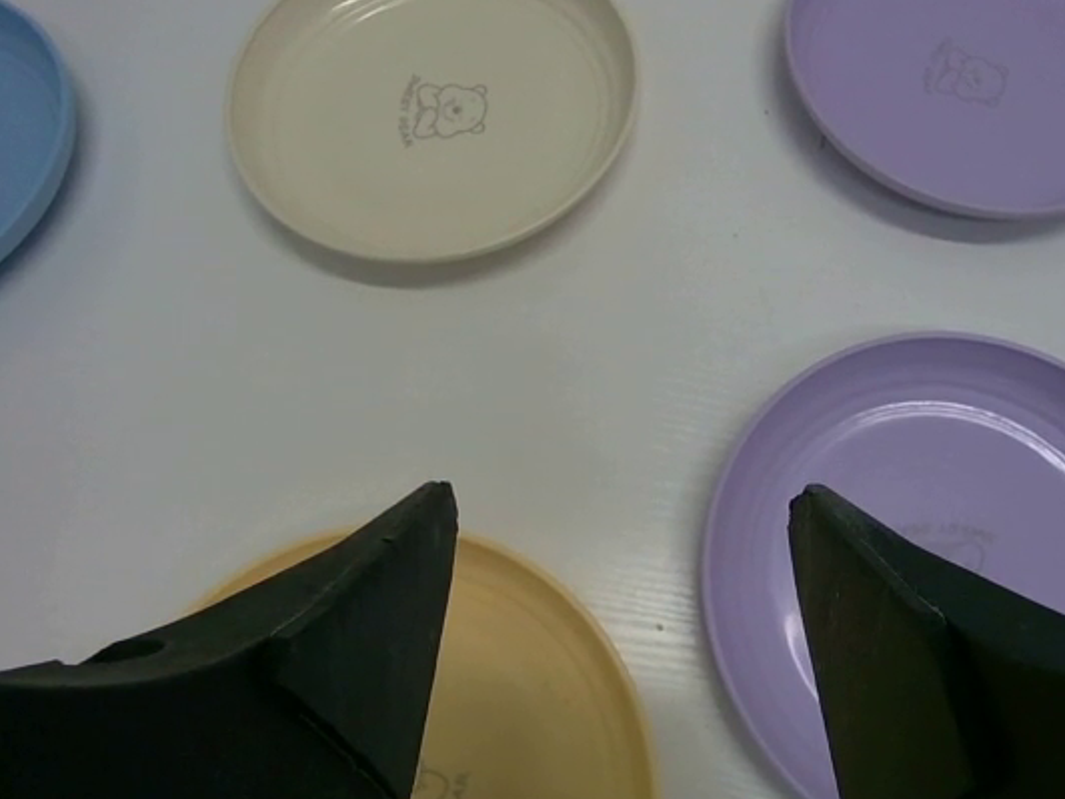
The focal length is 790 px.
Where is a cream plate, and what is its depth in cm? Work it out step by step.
Position in the image: (431, 97)
Edges: (229, 97), (635, 97)
Size in the image = 635 - 229 = 406 px
Physical size ≈ 19.7 cm
Depth = focal length * physical size / size in the image = 790 * 19.7 / 406 = 38.3 cm
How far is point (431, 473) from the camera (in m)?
0.330
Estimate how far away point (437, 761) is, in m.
0.287
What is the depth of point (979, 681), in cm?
7.1
